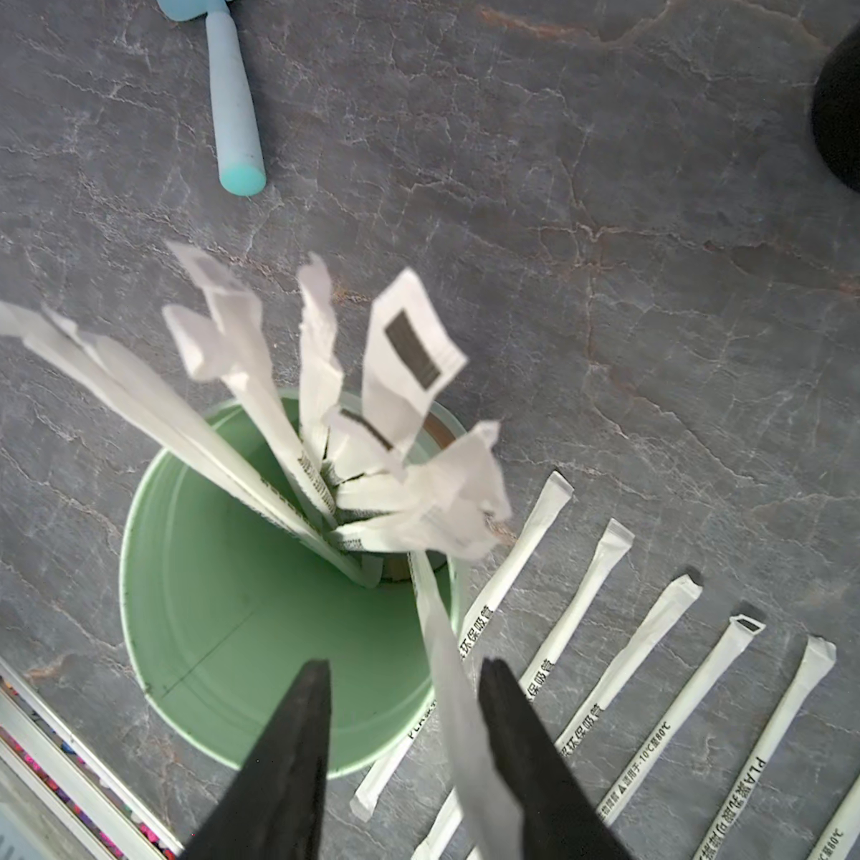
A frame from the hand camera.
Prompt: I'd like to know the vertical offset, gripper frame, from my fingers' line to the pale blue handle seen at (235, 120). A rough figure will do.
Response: up 11 centimeters

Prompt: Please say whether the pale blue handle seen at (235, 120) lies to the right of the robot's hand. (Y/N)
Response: N

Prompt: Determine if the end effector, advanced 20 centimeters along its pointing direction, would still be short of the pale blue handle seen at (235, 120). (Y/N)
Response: Y

